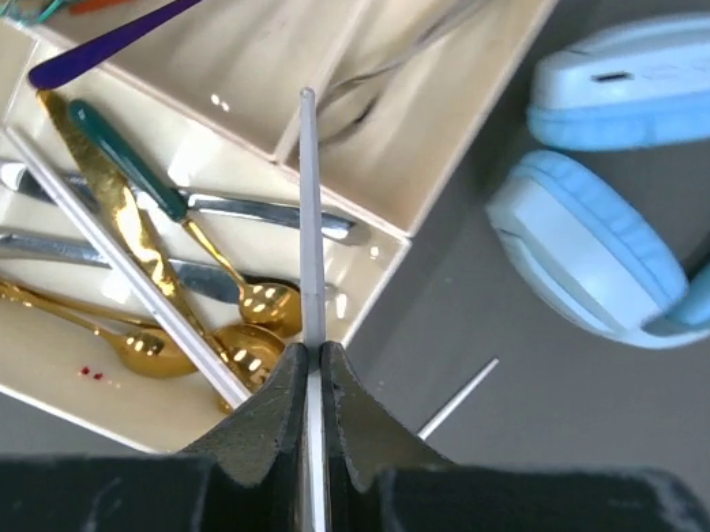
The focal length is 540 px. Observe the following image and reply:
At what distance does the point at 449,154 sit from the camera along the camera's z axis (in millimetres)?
266

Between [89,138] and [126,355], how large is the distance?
0.13m

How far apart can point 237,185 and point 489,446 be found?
25.8 cm

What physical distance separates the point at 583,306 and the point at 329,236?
0.15 metres

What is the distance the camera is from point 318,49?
0.986 feet

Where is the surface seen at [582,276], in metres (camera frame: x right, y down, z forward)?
(0.111, 0.005, 0.266)

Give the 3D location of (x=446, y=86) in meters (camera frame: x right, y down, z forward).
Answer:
(0.053, -0.104, 0.315)

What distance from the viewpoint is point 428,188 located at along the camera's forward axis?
267 millimetres

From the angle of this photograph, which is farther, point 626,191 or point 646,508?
point 626,191

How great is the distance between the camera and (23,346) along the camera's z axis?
0.29 meters

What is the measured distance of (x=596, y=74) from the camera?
0.827 feet

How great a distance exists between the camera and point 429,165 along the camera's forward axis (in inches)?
11.39

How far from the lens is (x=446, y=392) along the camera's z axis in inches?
14.75

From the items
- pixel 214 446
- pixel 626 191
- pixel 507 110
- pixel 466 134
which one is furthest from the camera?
pixel 626 191

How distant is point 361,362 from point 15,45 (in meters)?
0.27

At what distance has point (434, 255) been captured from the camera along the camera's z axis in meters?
0.35

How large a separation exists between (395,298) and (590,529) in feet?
1.05

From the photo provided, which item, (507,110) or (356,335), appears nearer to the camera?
(507,110)

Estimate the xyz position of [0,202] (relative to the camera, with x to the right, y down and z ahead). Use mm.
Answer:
(-207, -37, 300)

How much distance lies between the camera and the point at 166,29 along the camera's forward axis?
288 mm

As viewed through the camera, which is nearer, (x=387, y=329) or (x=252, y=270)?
(x=252, y=270)

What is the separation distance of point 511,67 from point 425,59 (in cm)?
7.2

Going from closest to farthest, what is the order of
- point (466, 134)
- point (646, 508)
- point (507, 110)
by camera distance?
1. point (646, 508)
2. point (466, 134)
3. point (507, 110)
